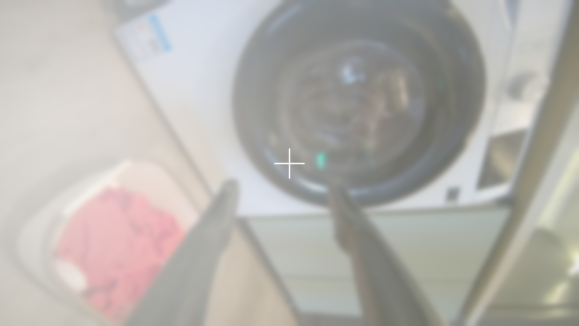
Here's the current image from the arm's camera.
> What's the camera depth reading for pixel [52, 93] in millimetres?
about 370 mm
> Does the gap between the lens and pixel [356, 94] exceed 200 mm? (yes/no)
yes
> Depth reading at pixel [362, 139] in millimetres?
about 510 mm
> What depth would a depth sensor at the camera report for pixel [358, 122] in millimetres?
about 491 mm
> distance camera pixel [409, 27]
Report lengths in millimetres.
about 336 mm
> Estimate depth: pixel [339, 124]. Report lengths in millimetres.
about 505 mm
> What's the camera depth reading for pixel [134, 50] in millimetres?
about 479 mm
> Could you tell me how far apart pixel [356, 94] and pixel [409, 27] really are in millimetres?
about 149 mm
